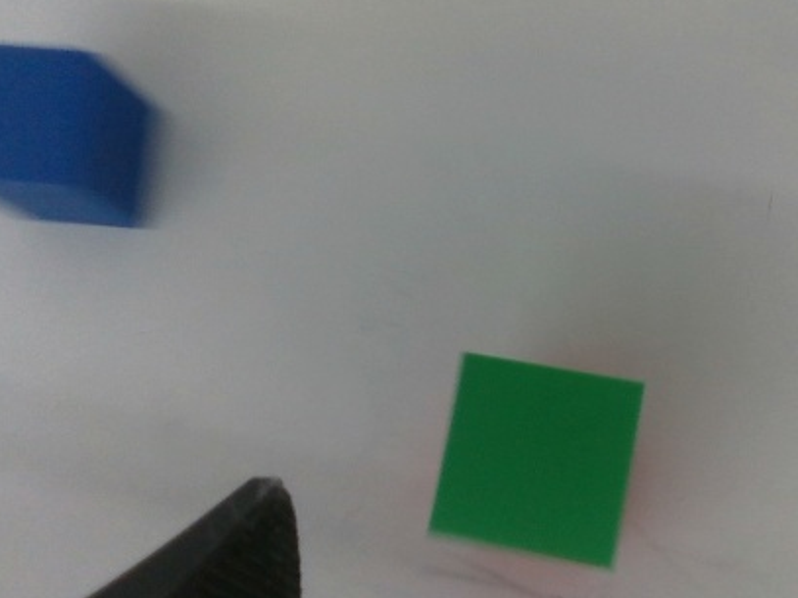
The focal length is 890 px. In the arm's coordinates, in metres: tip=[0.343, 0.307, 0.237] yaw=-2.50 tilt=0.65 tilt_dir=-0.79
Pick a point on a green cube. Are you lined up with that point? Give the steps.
Green cube: at (536, 459)
Going straight down, the gripper lands at: (588, 556)
Gap right in the image: about -0.014 m
Gap up in the image: about 0.025 m
Image right, in the arm's axes = (cos(yaw), sin(yaw)) = (cos(-2.50), sin(-2.50)) = (-0.801, -0.598)
Image up, in the arm's axes = (-sin(yaw), cos(yaw)) = (0.598, -0.801)
Move = gap right * image right + gap up * image up = -0.014 * (-0.801, -0.598) + 0.025 * (0.598, -0.801) = (0.026, -0.012) m
New position = tip + move = (0.343, 0.307) + (0.026, -0.012) = (0.369, 0.295) m
Length of the move = sqrt(0.026^2 + (-0.012)^2) = 0.029 m
Lined up (within 0.02 m)? 0.029 >= 0.02, so no
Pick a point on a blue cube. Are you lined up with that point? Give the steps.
Blue cube: at (49, 136)
Going straight down, the gripper lands at: (588, 556)
Gap right in the image: about -0.189 m
Gap up in the image: about 0.143 m
Image right, in the arm's axes = (cos(yaw), sin(yaw)) = (cos(-2.50), sin(-2.50)) = (-0.801, -0.598)
Image up, in the arm's axes = (-sin(yaw), cos(yaw)) = (0.598, -0.801)
Move = gap right * image right + gap up * image up = -0.189 * (-0.801, -0.598) + 0.143 * (0.598, -0.801) = (0.237, -0.002) m
New position = tip + move = (0.343, 0.307) + (0.237, -0.002) = (0.580, 0.305) m
Length of the move = sqrt(0.237^2 + (-0.002)^2) = 0.237 m
Lined up (within 0.02 m)? 0.237 >= 0.02, so no
